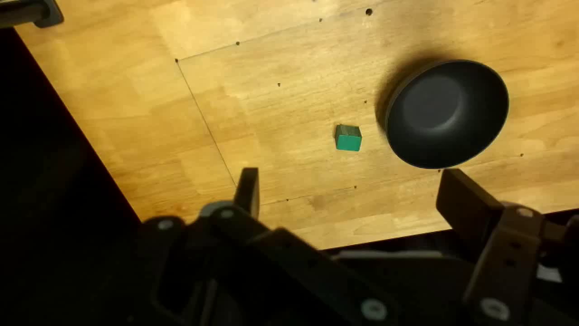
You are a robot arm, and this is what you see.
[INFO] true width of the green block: 4.2 centimetres
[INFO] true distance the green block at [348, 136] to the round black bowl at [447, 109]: 16.5 centimetres
